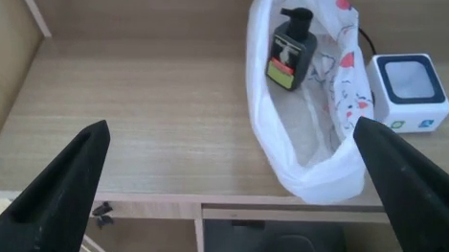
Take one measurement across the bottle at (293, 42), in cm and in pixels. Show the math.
True span ≈ 12.9 cm
Endpoints: (285, 88), (301, 7)
Span in pixels = √((301 - 285)² + (88 - 7)²) = 83 px
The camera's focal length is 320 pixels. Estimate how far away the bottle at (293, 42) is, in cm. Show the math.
Distance = focal length × true span / span in pixels = 320 × 12.9 / 83 = 49.7 cm
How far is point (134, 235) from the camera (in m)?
0.967
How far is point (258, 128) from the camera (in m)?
0.358
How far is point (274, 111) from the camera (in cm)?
35.8
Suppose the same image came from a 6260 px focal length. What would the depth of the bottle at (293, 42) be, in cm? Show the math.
Distance = focal length × true span / span in pixels = 6260 × 12.9 / 83 = 972.9 cm
